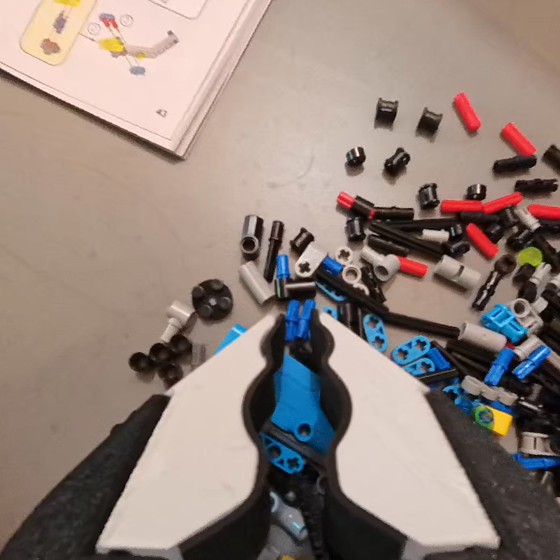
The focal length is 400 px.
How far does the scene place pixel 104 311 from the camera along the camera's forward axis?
0.162 metres

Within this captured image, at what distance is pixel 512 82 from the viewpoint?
0.182m

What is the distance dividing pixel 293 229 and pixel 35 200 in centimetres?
10.3

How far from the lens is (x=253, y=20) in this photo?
0.192 meters

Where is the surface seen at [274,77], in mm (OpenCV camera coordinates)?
(-1, -80, 186)

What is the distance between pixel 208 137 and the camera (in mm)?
180

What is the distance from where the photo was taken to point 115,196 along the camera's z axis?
17.5 cm

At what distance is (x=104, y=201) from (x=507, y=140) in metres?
0.167

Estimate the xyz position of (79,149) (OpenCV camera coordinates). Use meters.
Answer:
(-0.079, -0.048, 0.180)

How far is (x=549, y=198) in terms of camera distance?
6.64 inches

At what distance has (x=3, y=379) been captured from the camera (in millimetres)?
156

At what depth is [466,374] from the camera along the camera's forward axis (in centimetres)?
14.5

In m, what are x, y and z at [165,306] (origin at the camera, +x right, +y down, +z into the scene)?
(-0.044, 0.013, 0.162)

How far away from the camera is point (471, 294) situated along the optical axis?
0.159m
